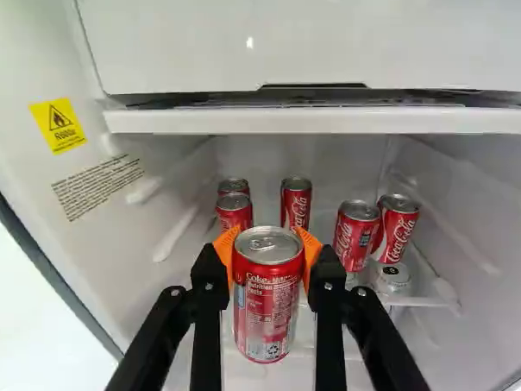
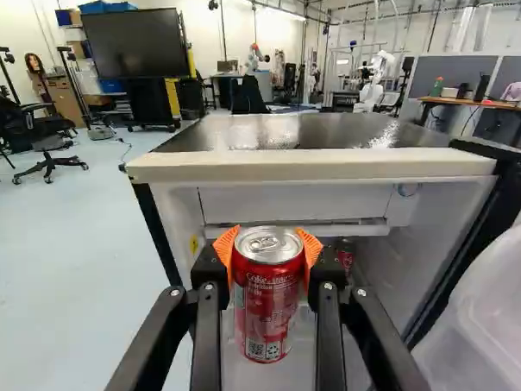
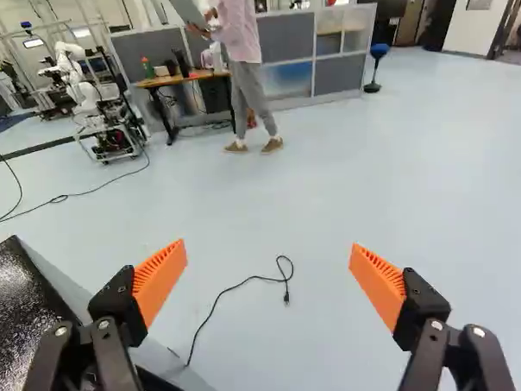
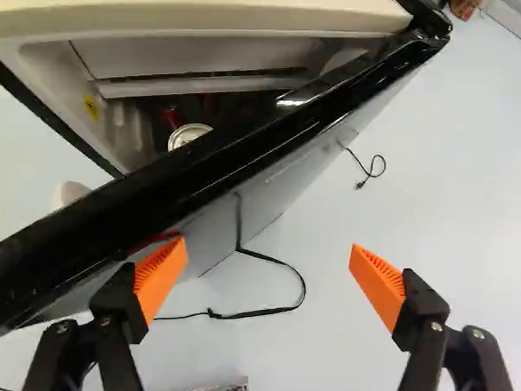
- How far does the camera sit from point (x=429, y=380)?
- 74mm
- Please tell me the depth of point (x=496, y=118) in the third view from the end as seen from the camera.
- 2195mm
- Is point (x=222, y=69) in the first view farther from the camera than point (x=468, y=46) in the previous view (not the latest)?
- no
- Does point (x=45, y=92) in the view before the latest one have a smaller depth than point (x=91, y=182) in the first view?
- no
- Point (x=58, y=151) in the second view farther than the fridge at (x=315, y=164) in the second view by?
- 2905mm
